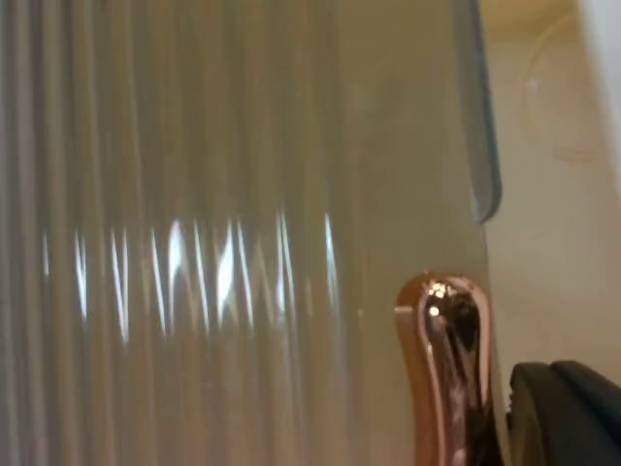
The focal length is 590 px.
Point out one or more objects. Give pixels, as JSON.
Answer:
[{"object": "clear ribbed lid", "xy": [214, 234]}]

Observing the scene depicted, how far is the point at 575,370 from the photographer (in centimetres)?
11.2

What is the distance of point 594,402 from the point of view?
0.326ft
